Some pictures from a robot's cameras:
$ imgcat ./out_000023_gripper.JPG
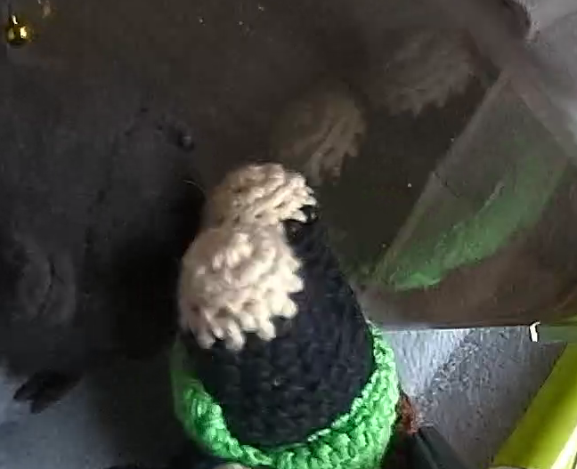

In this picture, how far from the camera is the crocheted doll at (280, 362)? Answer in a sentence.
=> In camera coordinates, the crocheted doll at (280, 362) has a depth of 4.1 inches.
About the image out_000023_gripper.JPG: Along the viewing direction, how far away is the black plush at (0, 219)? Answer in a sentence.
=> The black plush at (0, 219) has a depth from the camera of 4.3 inches.
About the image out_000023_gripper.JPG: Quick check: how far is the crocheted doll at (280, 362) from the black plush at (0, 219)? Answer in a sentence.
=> The direct distance between the crocheted doll at (280, 362) and the black plush at (0, 219) works out to 2.2 inches.
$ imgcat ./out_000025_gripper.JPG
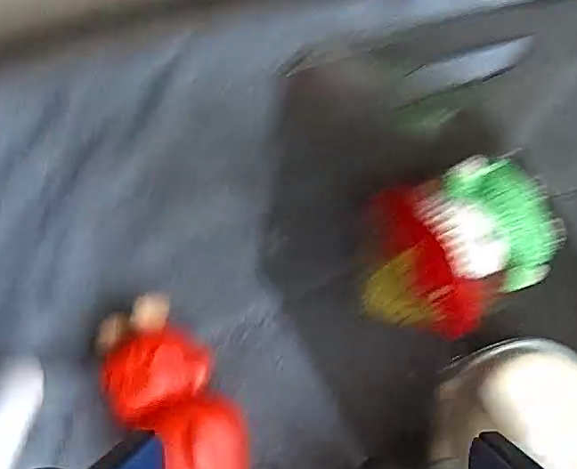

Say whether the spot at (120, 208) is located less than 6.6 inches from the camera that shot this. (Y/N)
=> N
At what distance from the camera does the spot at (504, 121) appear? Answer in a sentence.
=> From where the picture was taken, the spot at (504, 121) is about 17.4 inches away.
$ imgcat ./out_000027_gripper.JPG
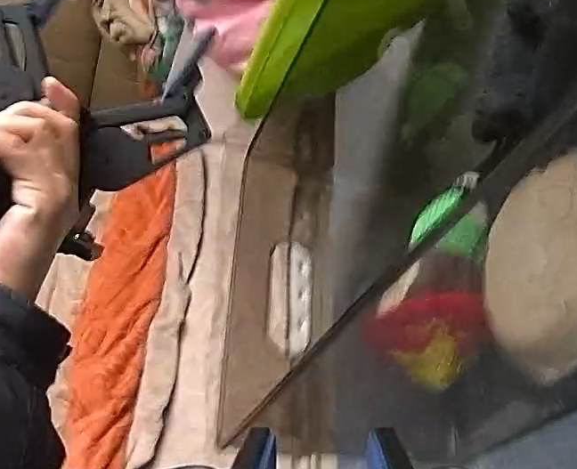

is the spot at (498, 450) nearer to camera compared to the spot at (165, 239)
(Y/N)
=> Y
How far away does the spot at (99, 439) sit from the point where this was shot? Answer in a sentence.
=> The spot at (99, 439) has a depth from the camera of 30.6 inches.
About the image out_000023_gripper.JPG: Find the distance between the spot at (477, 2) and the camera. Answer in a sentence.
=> From the lens, the spot at (477, 2) is about 10.1 inches away.
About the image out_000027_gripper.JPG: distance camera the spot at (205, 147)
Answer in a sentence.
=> The scene depth at the spot at (205, 147) is 41.9 inches.
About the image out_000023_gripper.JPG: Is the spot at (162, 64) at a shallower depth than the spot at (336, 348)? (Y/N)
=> N
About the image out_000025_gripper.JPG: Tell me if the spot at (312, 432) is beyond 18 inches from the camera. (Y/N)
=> N
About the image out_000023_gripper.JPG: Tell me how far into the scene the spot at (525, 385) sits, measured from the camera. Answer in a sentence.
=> In camera coordinates, the spot at (525, 385) has a depth of 8.3 inches.
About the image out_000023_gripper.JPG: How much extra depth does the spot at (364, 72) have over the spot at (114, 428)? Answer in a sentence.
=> The offset in depth of the spot at (364, 72) relative to the spot at (114, 428) is 2.3 inches.
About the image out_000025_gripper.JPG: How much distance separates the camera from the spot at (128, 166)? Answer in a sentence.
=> The spot at (128, 166) lies at roughly 14.8 inches from the camera.
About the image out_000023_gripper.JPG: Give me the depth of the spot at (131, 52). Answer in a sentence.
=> The spot at (131, 52) sits 7.5 inches from the camera.
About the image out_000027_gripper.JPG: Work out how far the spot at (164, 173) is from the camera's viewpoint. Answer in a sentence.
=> Measured from the camera, the spot at (164, 173) is 40.3 inches away.
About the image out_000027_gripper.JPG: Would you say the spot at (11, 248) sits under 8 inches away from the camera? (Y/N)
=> N
